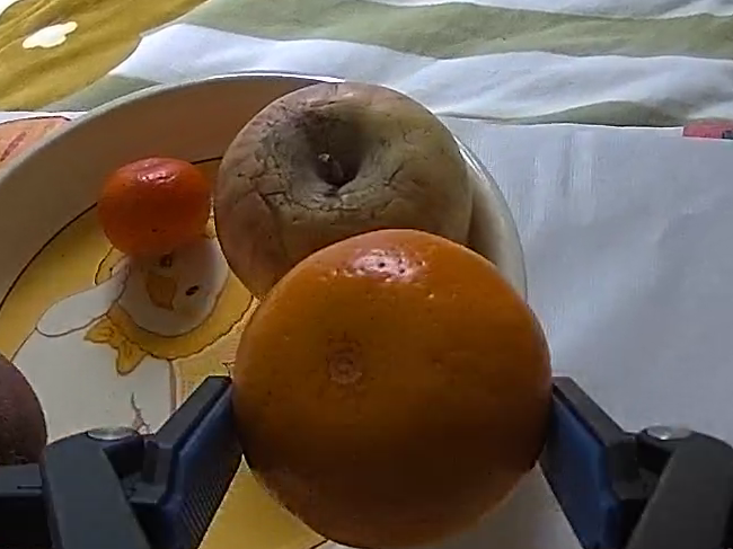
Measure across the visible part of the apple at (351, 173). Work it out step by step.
Physical size ≈ 6.9 cm
Edges: (214, 210), (458, 145)
Apparent size = √((458 - 214)² + (210 - 145)²) = 253 px
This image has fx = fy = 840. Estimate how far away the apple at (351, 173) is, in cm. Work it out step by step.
Distance from the camera = focal length × physical size / apparent size = 840 × 6.9 / 253 = 22.9 cm
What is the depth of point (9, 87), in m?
0.68
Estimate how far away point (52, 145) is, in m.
0.29
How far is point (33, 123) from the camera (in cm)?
36.2
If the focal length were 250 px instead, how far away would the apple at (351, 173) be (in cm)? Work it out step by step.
Distance from the camera = focal length × physical size / apparent size = 250 × 6.9 / 253 = 6.8 cm
